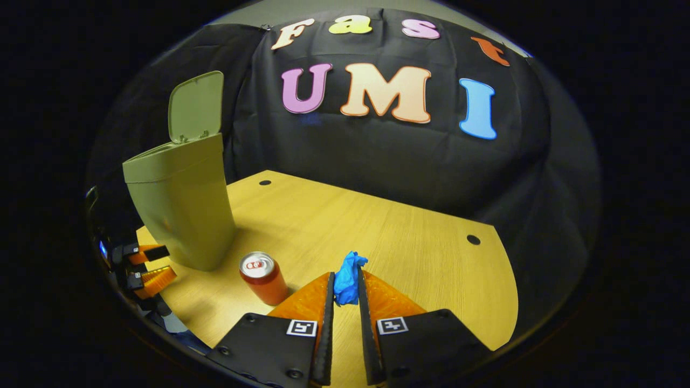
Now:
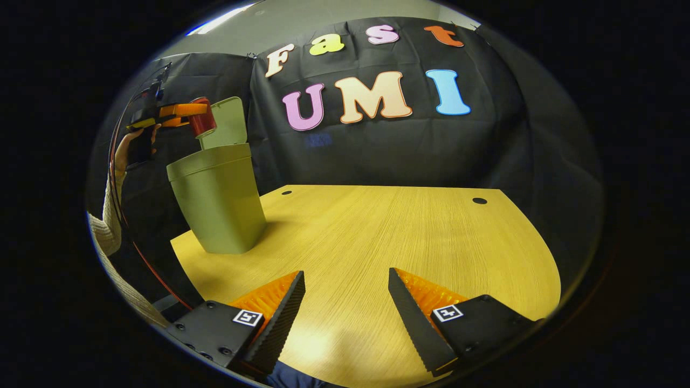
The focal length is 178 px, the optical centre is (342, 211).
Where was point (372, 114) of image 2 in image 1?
[381, 111]
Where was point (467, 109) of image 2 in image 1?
[492, 133]
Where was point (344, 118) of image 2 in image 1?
[345, 109]
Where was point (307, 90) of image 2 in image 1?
[311, 69]
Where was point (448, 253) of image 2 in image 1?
hidden
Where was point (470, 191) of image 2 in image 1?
[465, 222]
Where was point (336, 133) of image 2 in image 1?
[332, 123]
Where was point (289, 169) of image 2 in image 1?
[273, 153]
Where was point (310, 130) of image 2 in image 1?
[304, 114]
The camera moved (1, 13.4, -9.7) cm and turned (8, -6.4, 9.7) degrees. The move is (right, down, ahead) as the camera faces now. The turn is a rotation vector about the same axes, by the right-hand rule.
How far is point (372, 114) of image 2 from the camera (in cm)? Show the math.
Match in image 1: (381, 111)
Lens distortion: too large to triangulate
Depth by eye ≈ 70.7 cm
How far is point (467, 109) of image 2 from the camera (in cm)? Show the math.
Match in image 1: (492, 133)
Lens distortion: too large to triangulate
Depth by eye ≈ 51.4 cm
